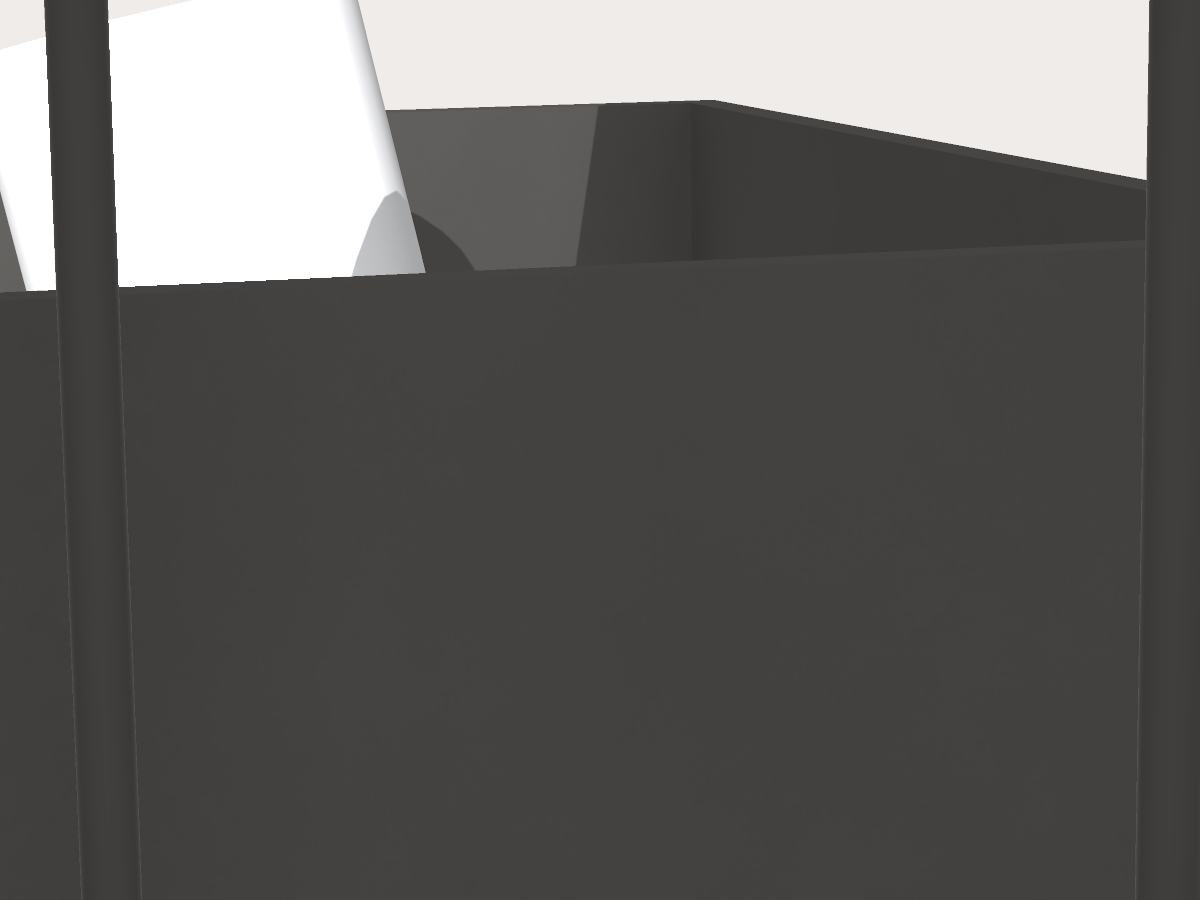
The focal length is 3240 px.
**Question:** does pixel (913,338) sit closer to the lens than pixel (45,276) does
Yes or no?
**Answer:** yes

**Question:** Of pixel (15,111) and pixel (701,849), which sits deeper in the scene?
**Answer:** pixel (15,111)

**Question:** Pixel (723,825) is how far from the camera, in centimeters?
**Answer:** 51.4 centimeters

